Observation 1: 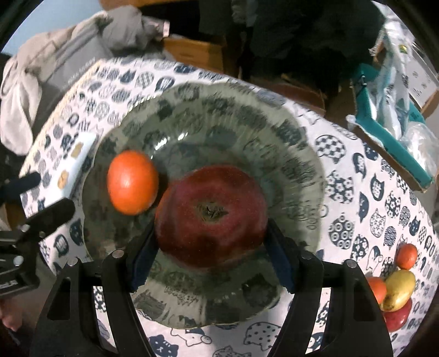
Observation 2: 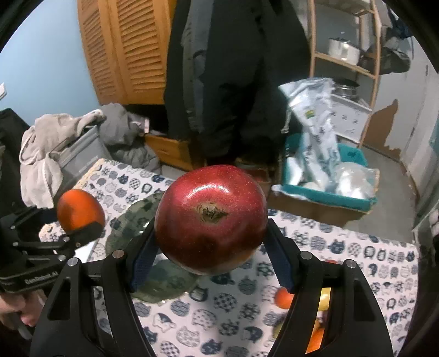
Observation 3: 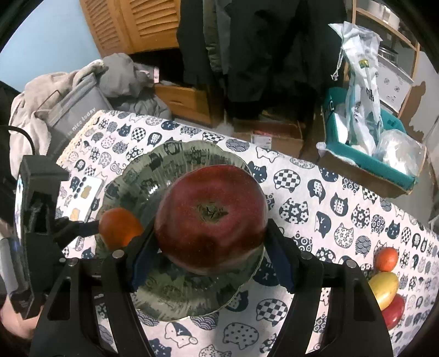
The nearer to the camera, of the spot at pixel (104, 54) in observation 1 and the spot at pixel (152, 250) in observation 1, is the spot at pixel (152, 250) in observation 1.
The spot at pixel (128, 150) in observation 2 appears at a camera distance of 85.2cm.
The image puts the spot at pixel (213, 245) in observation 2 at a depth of 7.5cm.
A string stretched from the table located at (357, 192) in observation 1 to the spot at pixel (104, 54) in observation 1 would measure 61.6cm.
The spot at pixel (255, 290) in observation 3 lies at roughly 16.1cm from the camera.
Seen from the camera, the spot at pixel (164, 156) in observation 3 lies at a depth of 29.6cm.
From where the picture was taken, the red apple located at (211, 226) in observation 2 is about 7.5cm away.
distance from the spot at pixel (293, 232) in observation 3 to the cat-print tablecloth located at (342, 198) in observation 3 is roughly 10.8cm
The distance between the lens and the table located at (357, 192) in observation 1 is 13.8cm.
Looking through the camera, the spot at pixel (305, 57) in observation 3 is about 31.8cm away.
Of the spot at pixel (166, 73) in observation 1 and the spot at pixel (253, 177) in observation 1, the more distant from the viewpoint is the spot at pixel (166, 73) in observation 1.
